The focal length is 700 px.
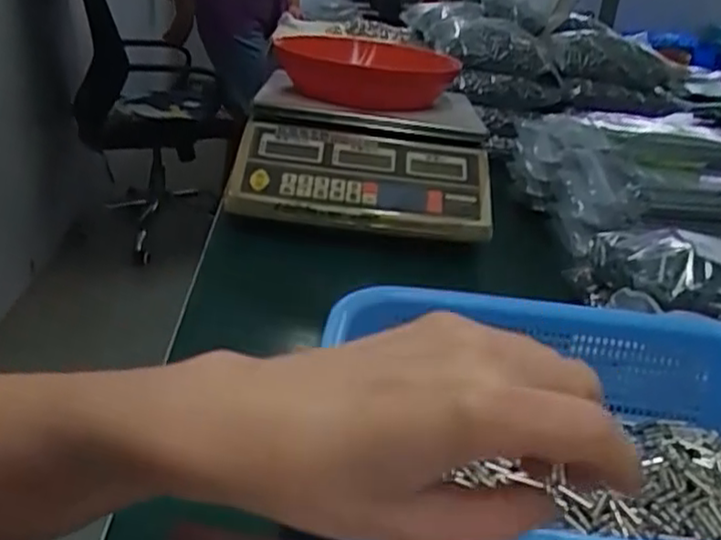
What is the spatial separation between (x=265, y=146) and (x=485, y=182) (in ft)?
0.740

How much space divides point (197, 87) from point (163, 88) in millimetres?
152

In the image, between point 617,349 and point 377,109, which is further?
point 377,109

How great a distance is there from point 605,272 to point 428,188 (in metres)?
0.191

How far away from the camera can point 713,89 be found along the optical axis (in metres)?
1.744

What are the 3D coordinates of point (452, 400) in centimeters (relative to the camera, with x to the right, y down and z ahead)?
(2.4, 3.4, 18.2)

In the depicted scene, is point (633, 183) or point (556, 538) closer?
point (556, 538)

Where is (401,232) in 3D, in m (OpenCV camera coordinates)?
(0.039, -0.036, 0.668)

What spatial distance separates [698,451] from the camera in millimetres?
426

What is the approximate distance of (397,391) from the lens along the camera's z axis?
185 millimetres

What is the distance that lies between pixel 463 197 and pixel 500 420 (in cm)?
52.1

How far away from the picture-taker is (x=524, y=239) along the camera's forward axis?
2.569 ft

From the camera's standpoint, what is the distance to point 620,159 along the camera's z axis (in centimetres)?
71.1

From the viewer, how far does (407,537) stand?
195mm

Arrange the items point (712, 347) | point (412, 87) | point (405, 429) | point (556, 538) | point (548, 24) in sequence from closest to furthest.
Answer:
point (405, 429)
point (556, 538)
point (712, 347)
point (412, 87)
point (548, 24)

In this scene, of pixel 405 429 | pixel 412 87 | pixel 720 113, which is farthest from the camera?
pixel 720 113

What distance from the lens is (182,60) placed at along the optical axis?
2086mm

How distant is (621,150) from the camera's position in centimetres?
69.8

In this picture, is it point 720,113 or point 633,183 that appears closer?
point 633,183

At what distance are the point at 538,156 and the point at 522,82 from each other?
27.9cm

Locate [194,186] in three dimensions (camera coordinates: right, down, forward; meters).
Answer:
(-0.581, -0.293, 2.445)

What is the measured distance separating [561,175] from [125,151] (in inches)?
63.06

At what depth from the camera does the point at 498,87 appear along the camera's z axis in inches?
38.42
